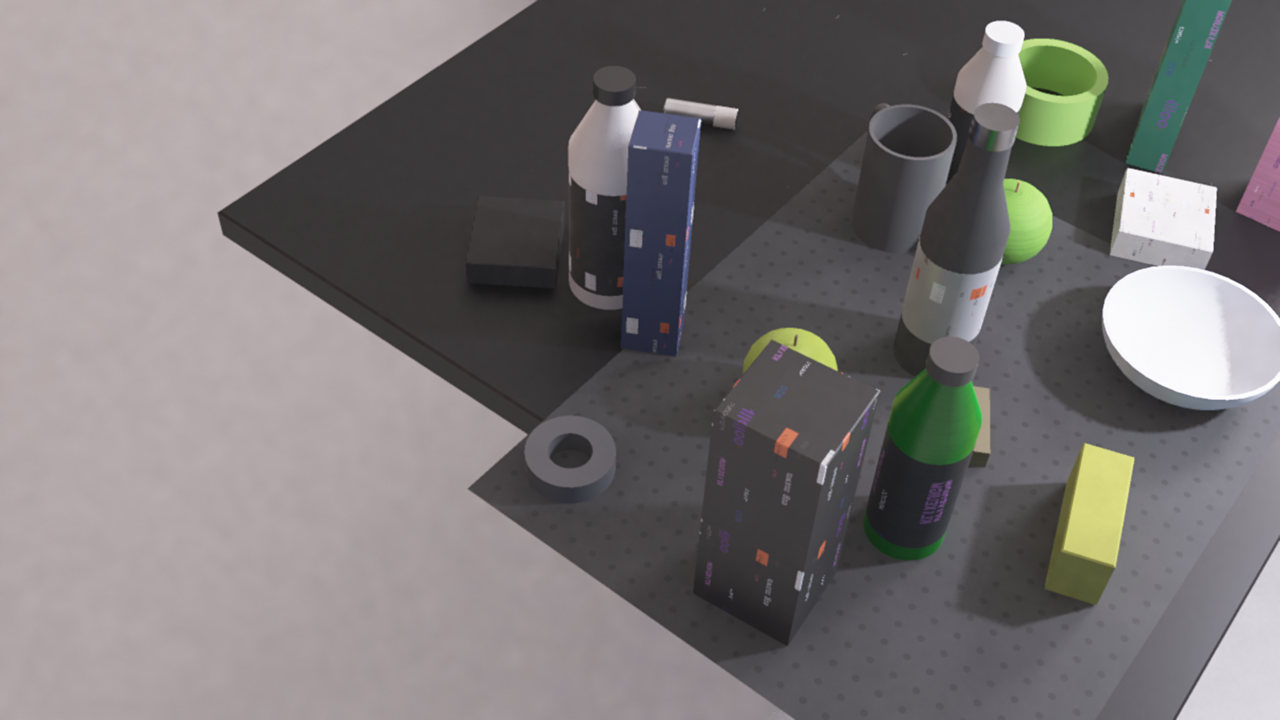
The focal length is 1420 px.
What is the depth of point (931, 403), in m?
0.875
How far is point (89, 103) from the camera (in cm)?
253.5
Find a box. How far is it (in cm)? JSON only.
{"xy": [658, 230], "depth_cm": 100.2}
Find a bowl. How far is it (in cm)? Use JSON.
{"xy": [1192, 337], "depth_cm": 112.3}
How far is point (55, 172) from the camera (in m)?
2.408
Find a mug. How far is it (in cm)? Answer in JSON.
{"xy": [901, 178], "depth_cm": 112.4}
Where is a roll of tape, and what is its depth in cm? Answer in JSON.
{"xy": [1064, 79], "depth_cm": 132.5}
